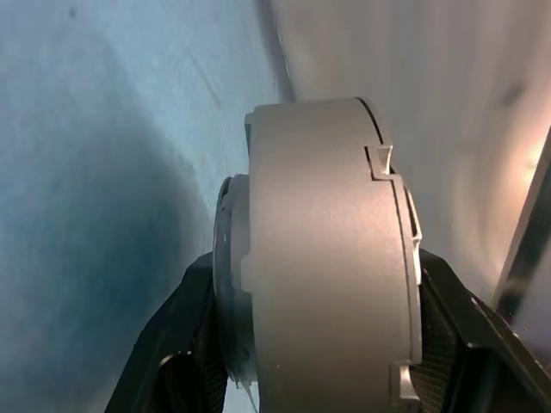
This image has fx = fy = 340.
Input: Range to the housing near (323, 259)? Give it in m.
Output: ~0.065 m
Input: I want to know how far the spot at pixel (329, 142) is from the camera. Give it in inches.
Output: ~3.1 in
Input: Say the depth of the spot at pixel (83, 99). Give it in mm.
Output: ~104 mm
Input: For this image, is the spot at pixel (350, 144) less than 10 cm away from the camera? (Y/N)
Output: Y
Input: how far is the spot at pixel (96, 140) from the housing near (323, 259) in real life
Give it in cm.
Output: ~8.4 cm
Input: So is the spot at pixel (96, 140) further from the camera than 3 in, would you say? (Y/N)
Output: Y
